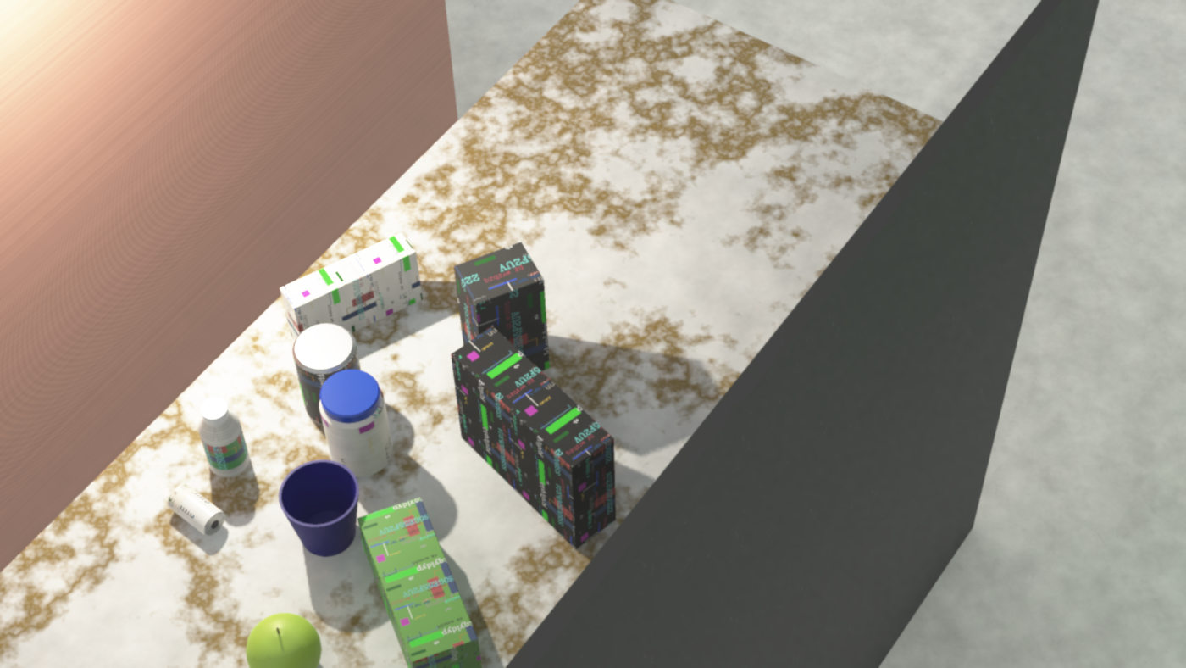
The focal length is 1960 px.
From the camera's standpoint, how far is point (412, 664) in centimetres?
205.8

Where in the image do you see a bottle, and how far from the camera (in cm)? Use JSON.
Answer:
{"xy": [223, 438], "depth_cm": 223.2}

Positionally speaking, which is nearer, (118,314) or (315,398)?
(315,398)

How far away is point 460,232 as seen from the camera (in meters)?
2.518

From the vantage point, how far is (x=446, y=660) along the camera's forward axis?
2079mm

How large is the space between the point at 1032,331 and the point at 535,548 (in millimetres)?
1562

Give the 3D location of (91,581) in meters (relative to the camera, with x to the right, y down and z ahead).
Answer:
(-0.565, 0.278, 2.205)

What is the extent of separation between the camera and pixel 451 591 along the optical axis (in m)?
2.108

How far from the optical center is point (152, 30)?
2541 millimetres

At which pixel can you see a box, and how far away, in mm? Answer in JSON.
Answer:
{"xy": [418, 588], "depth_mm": 2111}

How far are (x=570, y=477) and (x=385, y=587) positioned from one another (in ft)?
0.766

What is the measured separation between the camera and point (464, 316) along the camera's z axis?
2307 mm

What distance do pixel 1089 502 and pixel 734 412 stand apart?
5.256 feet

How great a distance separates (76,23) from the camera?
2.412 meters

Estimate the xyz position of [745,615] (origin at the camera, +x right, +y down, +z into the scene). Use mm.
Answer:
(173, 321, 2226)

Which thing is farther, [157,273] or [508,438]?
[157,273]

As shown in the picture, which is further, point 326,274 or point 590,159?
point 590,159

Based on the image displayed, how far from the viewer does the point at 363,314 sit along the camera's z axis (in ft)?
7.892

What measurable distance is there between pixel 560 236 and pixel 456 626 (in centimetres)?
62.1
